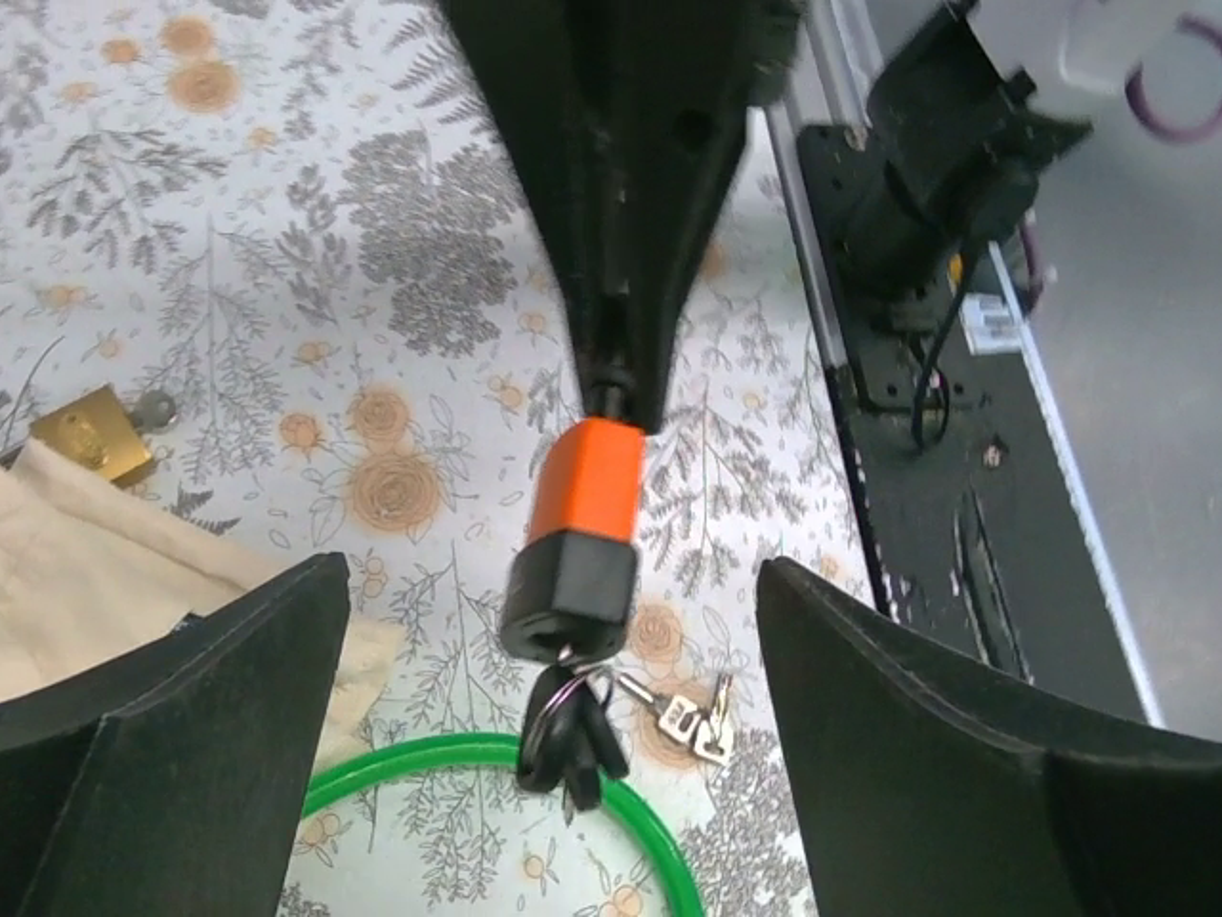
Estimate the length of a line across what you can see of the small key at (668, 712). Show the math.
Physical size: about 3.5 cm
Edge pixels: (627, 692), (697, 727)
Size in the image = sqrt((697 - 627)^2 + (727 - 692)^2) = 78 px
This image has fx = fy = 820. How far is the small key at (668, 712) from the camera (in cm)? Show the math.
Depth = focal length * physical size / size in the image = 820 * 3.5 / 78 = 36.8 cm
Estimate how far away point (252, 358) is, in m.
0.417
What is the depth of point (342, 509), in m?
0.393
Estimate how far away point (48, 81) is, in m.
0.467
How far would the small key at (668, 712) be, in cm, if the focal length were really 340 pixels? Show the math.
Depth = focal length * physical size / size in the image = 340 * 3.5 / 78 = 15.3 cm
